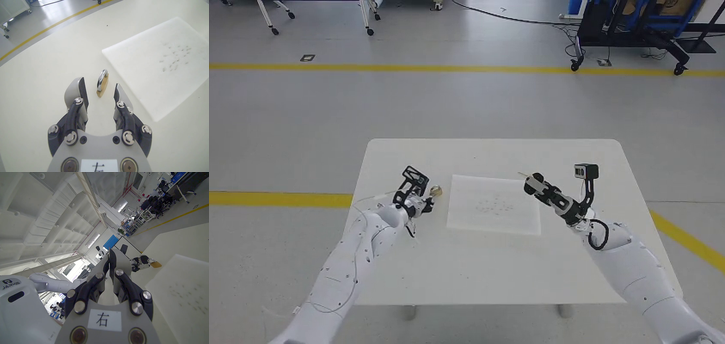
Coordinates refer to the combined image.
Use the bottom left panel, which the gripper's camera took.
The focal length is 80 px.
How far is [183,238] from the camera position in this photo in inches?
15.24

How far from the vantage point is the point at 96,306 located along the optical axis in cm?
6.4

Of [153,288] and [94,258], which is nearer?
[153,288]

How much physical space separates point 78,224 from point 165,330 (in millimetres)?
5736

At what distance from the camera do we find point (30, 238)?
8.499ft

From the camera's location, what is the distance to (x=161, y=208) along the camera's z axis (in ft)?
11.966

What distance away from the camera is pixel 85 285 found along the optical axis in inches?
3.19

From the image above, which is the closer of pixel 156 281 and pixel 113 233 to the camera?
pixel 156 281

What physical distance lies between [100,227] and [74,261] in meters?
3.369

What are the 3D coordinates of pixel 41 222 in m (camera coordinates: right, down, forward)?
(-2.153, -1.040, 2.533)

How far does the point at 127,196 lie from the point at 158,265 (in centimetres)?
754.6

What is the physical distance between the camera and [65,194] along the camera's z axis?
257.5 cm

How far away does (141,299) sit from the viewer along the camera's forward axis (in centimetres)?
7.0

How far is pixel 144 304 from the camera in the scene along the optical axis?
66mm

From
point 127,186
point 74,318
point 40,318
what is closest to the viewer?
point 74,318

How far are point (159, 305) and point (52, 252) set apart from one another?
560.8 cm

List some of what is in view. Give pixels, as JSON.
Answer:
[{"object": "key", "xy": [109, 250]}]

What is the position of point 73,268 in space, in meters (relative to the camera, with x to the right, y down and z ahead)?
(-2.416, 1.192, 5.889)
